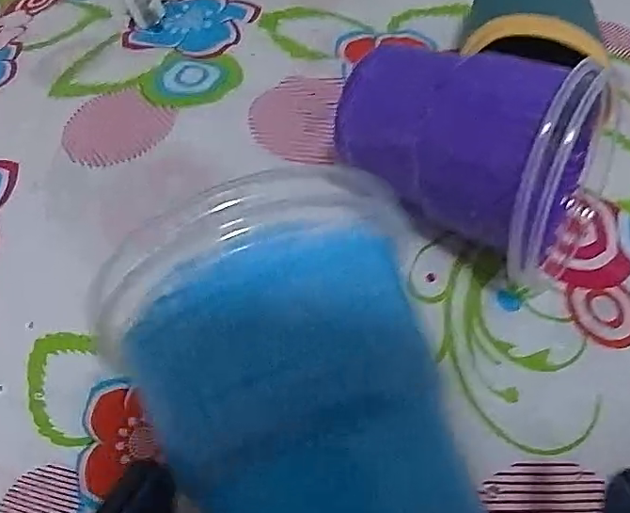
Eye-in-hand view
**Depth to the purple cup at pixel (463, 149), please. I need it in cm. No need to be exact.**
15 cm

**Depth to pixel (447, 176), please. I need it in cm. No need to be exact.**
16 cm

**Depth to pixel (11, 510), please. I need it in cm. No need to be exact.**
14 cm

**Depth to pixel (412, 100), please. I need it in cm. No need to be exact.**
17 cm

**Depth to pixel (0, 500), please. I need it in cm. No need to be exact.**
14 cm

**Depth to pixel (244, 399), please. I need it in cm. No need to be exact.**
10 cm

